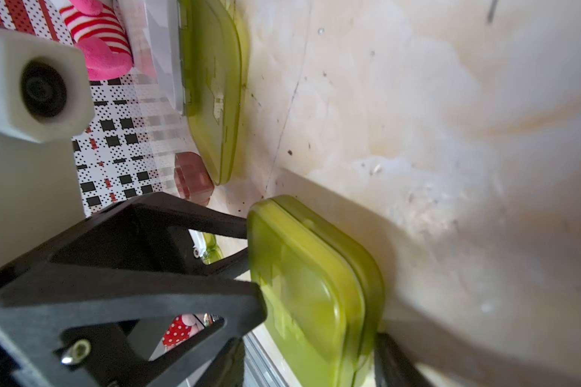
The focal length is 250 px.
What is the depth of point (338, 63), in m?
0.078
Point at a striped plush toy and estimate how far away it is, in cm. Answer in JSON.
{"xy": [92, 22], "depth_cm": 36.1}
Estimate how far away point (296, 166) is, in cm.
11.3
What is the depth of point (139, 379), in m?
0.101
